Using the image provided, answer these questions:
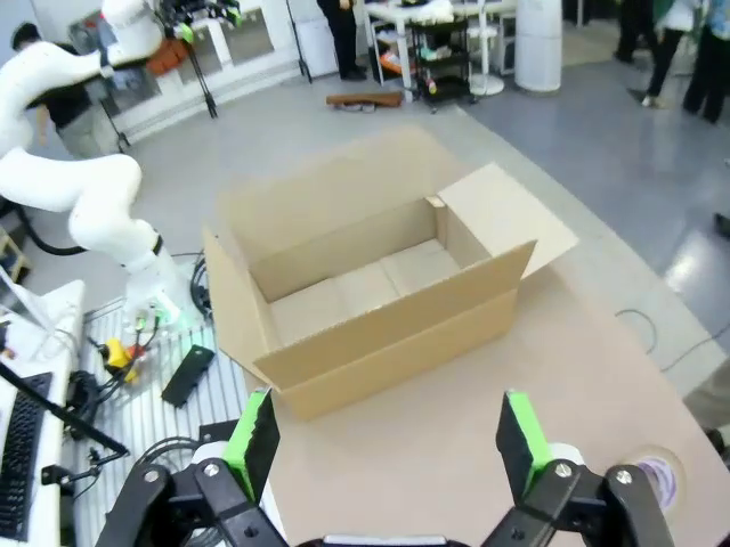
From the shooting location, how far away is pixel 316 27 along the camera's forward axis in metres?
3.49

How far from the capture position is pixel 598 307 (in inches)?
24.50

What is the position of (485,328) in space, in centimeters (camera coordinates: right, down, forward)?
(17.3, 6.7, 58.3)

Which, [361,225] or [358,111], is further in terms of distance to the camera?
[358,111]

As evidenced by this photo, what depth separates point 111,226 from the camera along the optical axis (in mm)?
678

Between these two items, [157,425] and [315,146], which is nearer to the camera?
[157,425]

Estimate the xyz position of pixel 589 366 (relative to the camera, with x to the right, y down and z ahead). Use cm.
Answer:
(33.8, 12.7, 55.8)

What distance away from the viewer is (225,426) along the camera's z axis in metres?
0.74

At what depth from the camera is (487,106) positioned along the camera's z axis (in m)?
2.88

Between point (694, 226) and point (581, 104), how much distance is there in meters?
1.48

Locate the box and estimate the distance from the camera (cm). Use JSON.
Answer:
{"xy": [365, 295], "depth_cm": 72.1}

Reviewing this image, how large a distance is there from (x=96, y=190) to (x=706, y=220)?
2.78 m

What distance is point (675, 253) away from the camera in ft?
5.65

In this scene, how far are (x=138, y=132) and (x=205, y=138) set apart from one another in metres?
1.01

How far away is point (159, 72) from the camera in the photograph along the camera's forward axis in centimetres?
329.9

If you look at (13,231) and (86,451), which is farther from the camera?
(13,231)

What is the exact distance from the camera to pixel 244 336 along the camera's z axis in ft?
1.67

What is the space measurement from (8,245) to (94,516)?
10.597 ft
